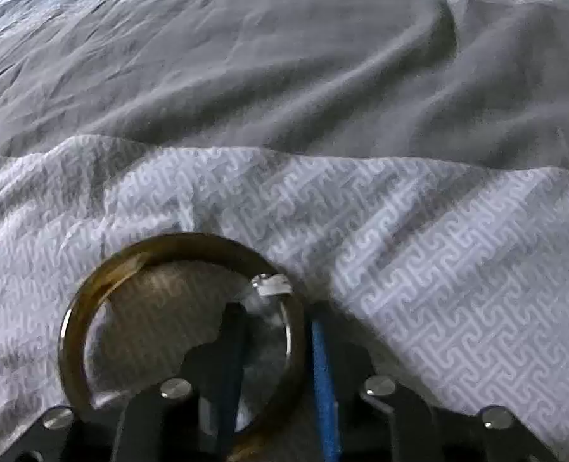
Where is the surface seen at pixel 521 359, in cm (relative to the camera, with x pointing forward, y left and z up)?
(9.1, -6.7, -3.7)

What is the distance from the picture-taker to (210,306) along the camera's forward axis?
112 millimetres

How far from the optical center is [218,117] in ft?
0.493

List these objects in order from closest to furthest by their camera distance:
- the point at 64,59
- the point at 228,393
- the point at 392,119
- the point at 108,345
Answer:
the point at 228,393, the point at 108,345, the point at 392,119, the point at 64,59

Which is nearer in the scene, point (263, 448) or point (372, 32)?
point (263, 448)

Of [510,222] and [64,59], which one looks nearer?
[510,222]

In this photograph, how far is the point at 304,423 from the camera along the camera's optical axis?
0.092 m

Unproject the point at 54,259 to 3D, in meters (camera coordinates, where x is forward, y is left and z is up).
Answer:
(0.124, 0.084, -0.011)

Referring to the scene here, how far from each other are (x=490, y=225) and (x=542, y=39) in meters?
0.145

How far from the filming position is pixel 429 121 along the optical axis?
13.9cm

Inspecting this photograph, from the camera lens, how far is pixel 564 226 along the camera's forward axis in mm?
109

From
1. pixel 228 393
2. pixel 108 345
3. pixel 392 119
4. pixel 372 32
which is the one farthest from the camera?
pixel 372 32

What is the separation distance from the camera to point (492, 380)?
0.090 metres

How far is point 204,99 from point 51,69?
13.1 cm

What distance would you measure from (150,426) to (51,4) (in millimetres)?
401

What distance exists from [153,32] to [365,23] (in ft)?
0.409

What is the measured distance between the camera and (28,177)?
0.480 ft

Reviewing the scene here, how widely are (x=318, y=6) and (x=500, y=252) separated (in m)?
0.172

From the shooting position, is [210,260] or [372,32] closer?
[210,260]

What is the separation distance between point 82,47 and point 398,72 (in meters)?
0.197

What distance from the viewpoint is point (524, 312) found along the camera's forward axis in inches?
3.87

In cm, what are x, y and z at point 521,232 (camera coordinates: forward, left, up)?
(11.1, -7.8, -0.1)

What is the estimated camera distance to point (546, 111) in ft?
0.448
